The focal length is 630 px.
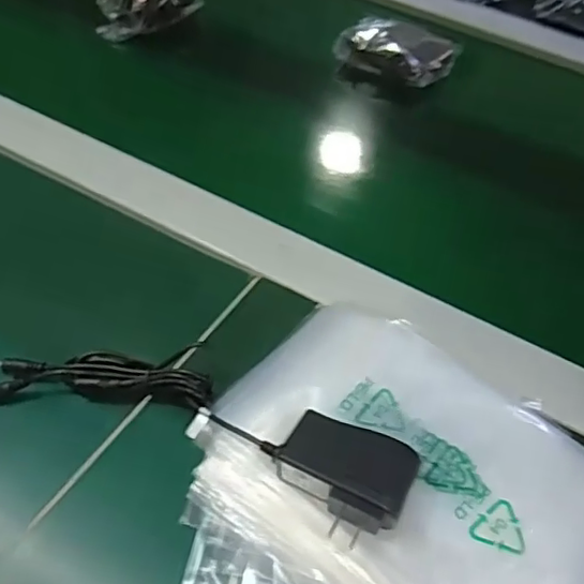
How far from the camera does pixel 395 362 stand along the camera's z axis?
0.407 m

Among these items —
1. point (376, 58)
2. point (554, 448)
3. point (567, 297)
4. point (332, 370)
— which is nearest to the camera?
point (554, 448)

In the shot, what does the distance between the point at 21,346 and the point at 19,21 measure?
66.9 centimetres

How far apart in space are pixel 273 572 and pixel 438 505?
0.098m

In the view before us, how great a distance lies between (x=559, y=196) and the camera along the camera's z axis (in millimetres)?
573

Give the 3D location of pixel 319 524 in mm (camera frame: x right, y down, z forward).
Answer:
(16, 128, 346)

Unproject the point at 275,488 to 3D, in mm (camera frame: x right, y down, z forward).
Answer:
(-8, 113, 365)

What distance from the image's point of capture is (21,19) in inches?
41.59

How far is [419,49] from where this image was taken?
2.140 feet

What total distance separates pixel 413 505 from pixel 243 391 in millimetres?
126

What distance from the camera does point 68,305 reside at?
26.42 inches

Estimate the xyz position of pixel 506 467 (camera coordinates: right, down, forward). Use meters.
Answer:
(0.127, 0.104, 0.362)

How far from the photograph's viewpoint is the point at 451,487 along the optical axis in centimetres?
35.8

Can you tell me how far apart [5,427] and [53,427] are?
4.7 cm

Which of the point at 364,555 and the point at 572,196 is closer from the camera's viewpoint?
the point at 364,555

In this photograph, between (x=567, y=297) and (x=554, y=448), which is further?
(x=567, y=297)

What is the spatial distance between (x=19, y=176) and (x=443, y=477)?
1.562 feet

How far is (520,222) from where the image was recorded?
0.599 m

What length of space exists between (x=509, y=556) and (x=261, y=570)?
136 millimetres

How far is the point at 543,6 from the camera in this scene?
2.393 feet

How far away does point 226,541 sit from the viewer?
362 millimetres

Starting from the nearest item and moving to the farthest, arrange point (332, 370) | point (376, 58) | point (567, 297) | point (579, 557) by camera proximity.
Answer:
point (579, 557) < point (332, 370) < point (567, 297) < point (376, 58)
